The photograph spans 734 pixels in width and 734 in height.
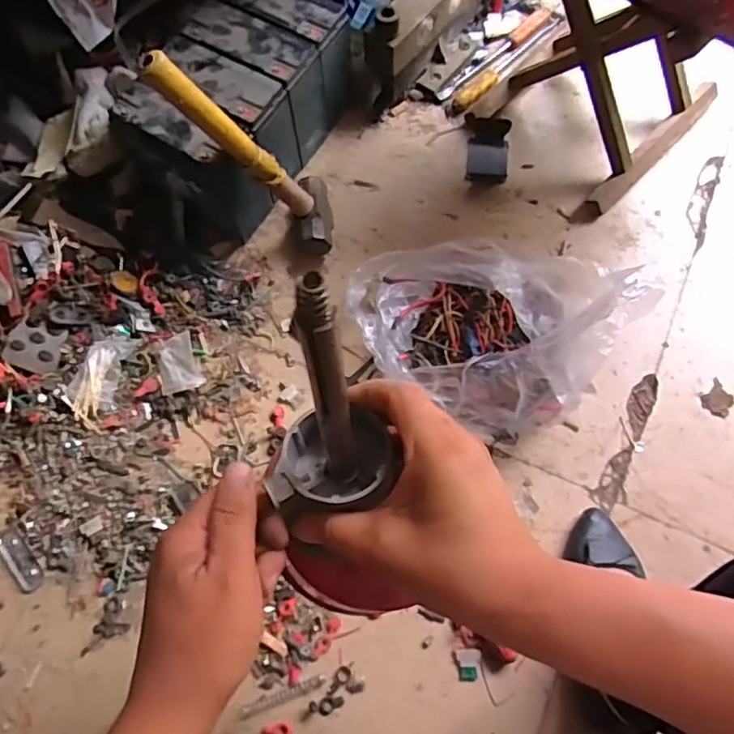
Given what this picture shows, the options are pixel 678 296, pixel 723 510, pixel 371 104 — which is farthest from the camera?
pixel 371 104

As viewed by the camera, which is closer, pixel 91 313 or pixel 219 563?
pixel 219 563

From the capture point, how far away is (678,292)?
84.4 centimetres

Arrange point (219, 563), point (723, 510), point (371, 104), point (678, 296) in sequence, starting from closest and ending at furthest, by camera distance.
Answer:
point (219, 563)
point (723, 510)
point (678, 296)
point (371, 104)

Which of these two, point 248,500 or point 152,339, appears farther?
point 152,339

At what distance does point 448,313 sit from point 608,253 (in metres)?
0.27

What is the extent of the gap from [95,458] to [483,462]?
0.62m

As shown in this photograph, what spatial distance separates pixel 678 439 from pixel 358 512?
0.62 meters

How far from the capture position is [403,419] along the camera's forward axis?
0.986 feet

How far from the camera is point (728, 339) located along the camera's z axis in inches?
31.76

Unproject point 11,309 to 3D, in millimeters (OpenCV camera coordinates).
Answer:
(-464, -75, 786)

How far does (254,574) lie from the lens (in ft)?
0.95

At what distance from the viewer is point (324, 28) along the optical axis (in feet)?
2.64

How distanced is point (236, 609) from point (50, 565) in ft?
1.89

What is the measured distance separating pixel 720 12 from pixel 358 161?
494mm

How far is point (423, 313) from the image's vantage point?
31.25 inches

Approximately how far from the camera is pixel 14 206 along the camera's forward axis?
2.696ft

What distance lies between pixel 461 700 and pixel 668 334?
0.54 m

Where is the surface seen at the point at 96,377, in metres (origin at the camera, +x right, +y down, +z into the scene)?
(-0.351, 0.013, 0.780)

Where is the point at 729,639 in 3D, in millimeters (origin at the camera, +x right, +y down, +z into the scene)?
(148, 111, 246)

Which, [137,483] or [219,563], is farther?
[137,483]

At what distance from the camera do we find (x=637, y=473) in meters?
0.76

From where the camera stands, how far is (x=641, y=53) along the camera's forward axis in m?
0.92
